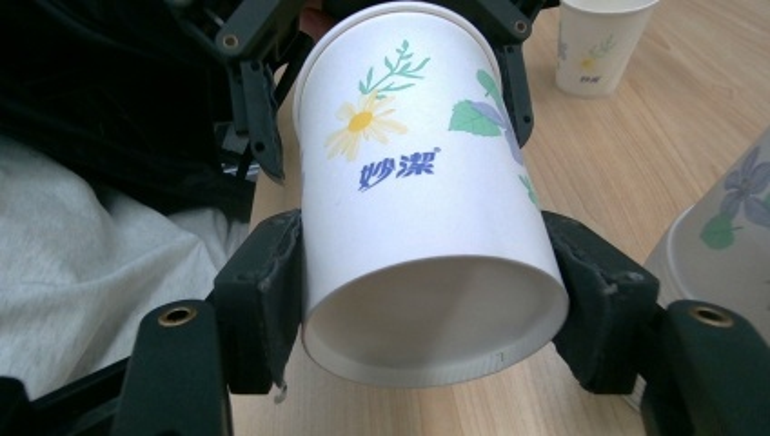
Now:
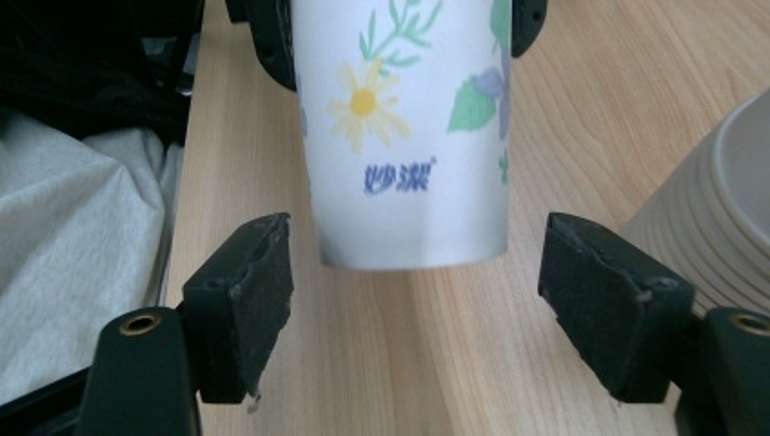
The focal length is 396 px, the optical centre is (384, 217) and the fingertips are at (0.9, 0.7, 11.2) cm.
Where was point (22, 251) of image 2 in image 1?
[127, 310]
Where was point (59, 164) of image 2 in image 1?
[152, 237]
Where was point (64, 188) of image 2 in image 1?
[161, 259]
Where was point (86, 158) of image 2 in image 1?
[173, 234]
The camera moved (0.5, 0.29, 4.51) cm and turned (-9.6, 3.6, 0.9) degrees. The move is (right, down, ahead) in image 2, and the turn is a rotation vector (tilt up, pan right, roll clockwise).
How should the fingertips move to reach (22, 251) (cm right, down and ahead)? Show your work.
Match in image 1: (127, 310)
Lens distortion: small
With the camera's turn undone = (127, 310) rotated by (9.6, -3.6, -0.9) degrees = (99, 249)
Disparity in x = 99 - 22 = 77 px
Pixels from centre = 99 - 384 = -285 px
Depth = (focal length * move right - pixels from centre * move ahead) / disparity = (396 * 0.5 - (-285) * 4.51) / 77 = (198 - (-1285.35)) / 77 = 1483.35 / 77 = 19.3 cm
Right of the camera ≈ -17.8 cm
Down from the camera ≈ 1.7 cm
Offset = (right, down, depth) - fingertips = (-17.8, 1.7, 19.3) - (0.9, 0.7, 11.2) = (-18.7, 1.0, 8.1) cm
Is that point where the fingertips would close? no
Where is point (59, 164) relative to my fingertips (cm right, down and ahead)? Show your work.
Match in image 1: (152, 237)
Lens distortion: small
With the camera's turn undone = (152, 237) rotated by (9.6, -3.6, -0.9) degrees = (116, 174)
Disparity in x = 116 - 59 = 57 px
Pixels from centre = 116 - 384 = -268 px
Depth = (focal length * move right - pixels from centre * move ahead) / disparity = (396 * 0.5 - (-268) * 4.51) / 57 = (198 - (-1208.68)) / 57 = 1406.68 / 57 = 24.7 cm
Right of the camera ≈ -20.5 cm
Down from the camera ≈ -3.4 cm
Offset = (right, down, depth) - fingertips = (-20.5, -3.4, 24.7) - (0.9, 0.7, 11.2) = (-21.4, -4.1, 13.5) cm
Is that point where the fingertips would close? no
